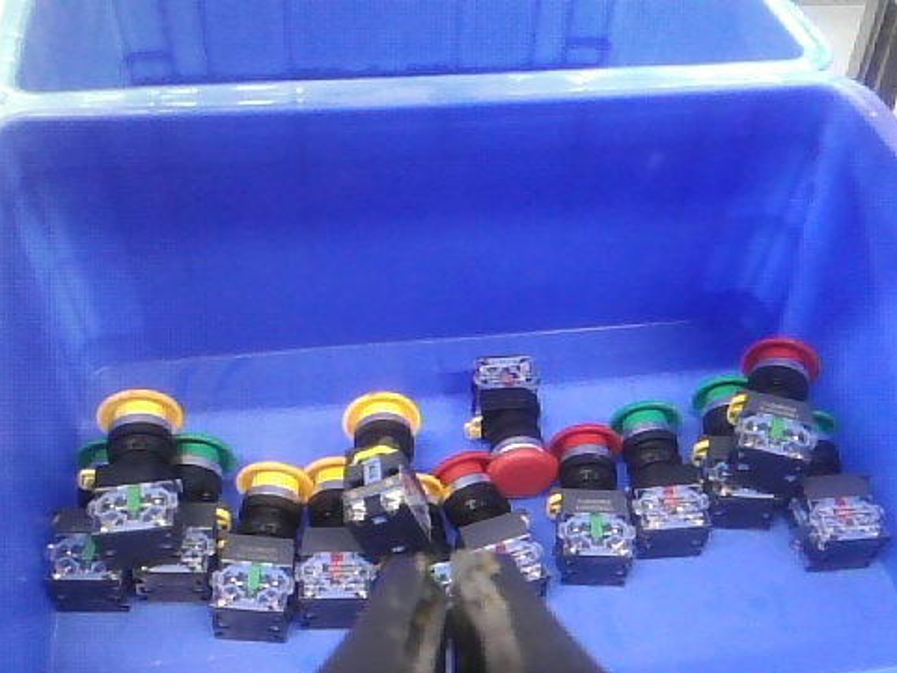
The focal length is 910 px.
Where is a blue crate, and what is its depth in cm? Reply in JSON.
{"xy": [62, 45], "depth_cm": 53.4}
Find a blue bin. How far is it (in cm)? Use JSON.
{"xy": [265, 261], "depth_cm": 48.7}
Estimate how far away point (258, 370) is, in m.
0.528
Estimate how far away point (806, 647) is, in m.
0.429
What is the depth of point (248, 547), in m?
0.419
